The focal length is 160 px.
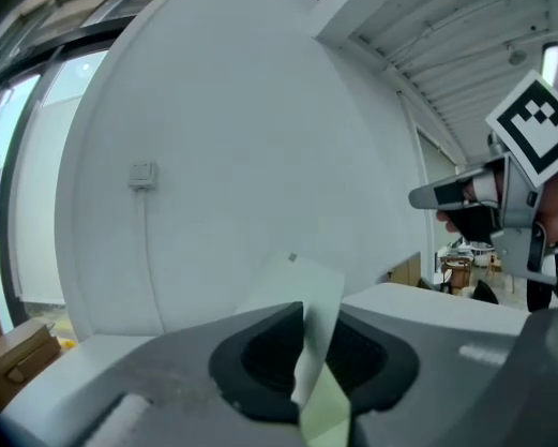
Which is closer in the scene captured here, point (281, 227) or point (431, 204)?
point (431, 204)

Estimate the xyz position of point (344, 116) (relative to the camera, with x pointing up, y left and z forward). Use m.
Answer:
(0.622, -0.357, 0.773)

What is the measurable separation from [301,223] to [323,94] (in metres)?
0.736

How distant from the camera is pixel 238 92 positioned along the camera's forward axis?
57.0 centimetres

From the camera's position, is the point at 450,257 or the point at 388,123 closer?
the point at 388,123

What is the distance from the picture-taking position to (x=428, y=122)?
4.715ft

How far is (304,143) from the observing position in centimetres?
67.0

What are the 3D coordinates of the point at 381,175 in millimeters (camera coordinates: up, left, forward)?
(309, -640, 865)

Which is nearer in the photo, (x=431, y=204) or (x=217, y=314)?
(x=431, y=204)

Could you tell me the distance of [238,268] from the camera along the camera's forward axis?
0.551 metres

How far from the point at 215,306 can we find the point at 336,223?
1.940 feet

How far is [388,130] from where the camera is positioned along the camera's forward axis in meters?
0.952

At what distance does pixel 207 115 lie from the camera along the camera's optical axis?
531 millimetres

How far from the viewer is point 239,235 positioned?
561mm

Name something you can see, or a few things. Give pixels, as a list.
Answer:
- cover [312, 280]

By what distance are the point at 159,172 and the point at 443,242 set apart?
320.3 centimetres

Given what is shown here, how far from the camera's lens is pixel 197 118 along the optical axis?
0.520 meters

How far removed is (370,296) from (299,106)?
88.8cm
